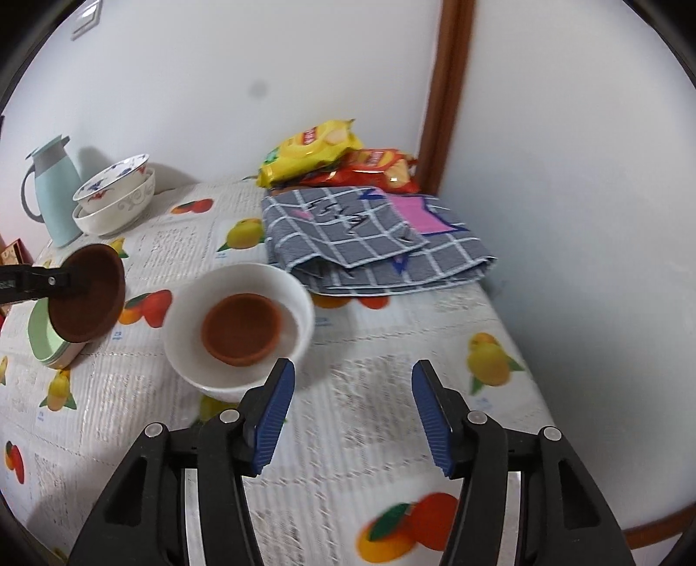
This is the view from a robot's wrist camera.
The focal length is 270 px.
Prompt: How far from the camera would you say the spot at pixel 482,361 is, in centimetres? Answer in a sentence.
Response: The spot at pixel 482,361 has a depth from the camera of 23.5 centimetres.

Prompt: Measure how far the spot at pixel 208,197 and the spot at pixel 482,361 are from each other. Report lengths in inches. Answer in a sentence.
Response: Measured in 3D, the distance from the spot at pixel 208,197 to the spot at pixel 482,361 is 19.8 inches.

